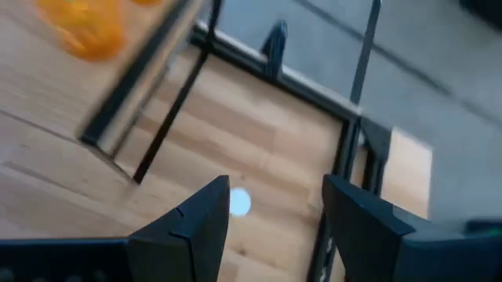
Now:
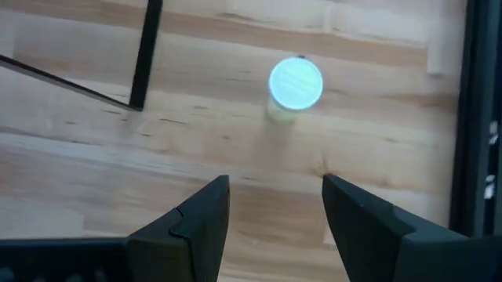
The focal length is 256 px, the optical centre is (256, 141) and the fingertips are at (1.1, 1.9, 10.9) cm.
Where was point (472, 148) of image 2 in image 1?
[320, 252]
